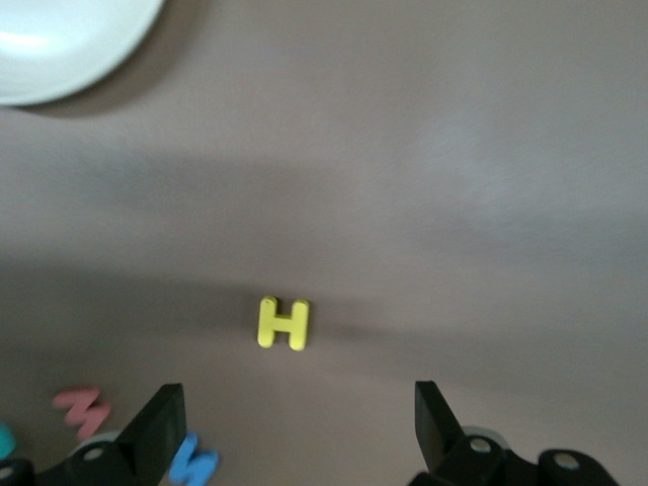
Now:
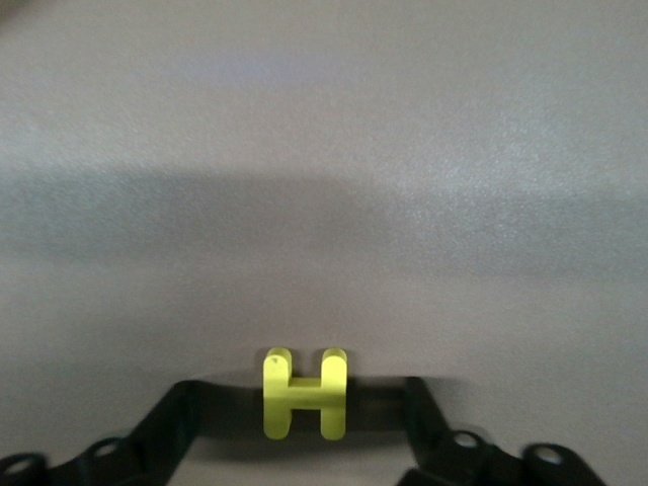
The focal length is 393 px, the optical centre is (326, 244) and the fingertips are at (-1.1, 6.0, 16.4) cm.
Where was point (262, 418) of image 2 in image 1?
[257, 333]
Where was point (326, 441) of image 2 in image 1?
[294, 350]
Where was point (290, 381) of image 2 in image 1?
[275, 315]
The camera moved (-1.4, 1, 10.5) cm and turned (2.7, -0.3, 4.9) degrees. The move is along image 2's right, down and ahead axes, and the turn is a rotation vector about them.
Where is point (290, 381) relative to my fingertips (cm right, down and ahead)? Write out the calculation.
Match in image 1: (275, 315)
Lens distortion: small
Without the rotation = (275, 315) rotated by (-2.7, 0.3, -4.9) degrees = (284, 338)
Disparity in y = 338 - 381 = -43 px
Pixels from centre = 338 - 244 = 94 px
Depth = (focal length × move down - pixels from centre × move ahead) / disparity = (393 × 1 - 94 × 10.5) / (-43) = (393 - 987) / (-43) = -594 / (-43) = 13.8 cm
Right of the camera = (x - centre x) × depth / focal length = (290 - 326) × 13.8 / 393 = -1.3 cm
Down from the camera = (y - centre y) × depth / focal length = (381 - 244) × 13.8 / 393 = 4.8 cm
From the fingertips = (right, down, depth) - fingertips = (-1.3, 4.8, 13.8) - (-1.1, 6.0, 16.4) = (-0.2, -1.2, -2.6) cm
Between the fingers? maybe
